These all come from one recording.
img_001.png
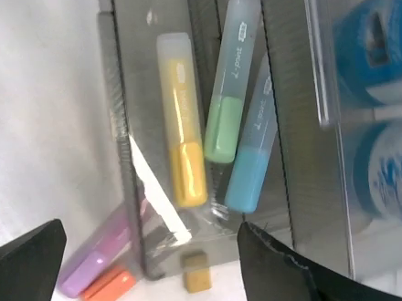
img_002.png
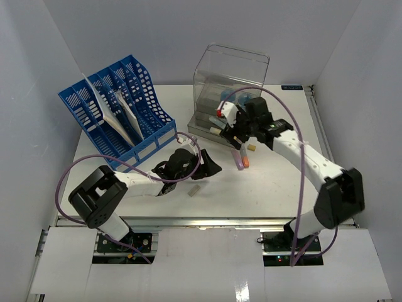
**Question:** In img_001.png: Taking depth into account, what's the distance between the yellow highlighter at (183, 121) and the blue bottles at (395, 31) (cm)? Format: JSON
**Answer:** {"value_cm": 13}

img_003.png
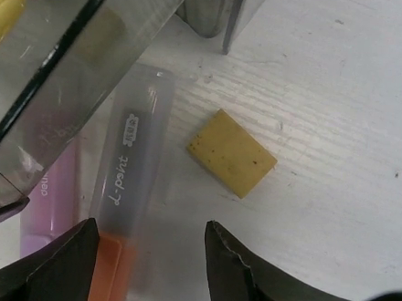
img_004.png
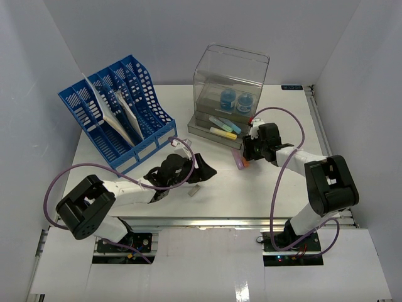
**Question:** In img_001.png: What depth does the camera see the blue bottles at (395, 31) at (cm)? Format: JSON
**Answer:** {"value_cm": 17}

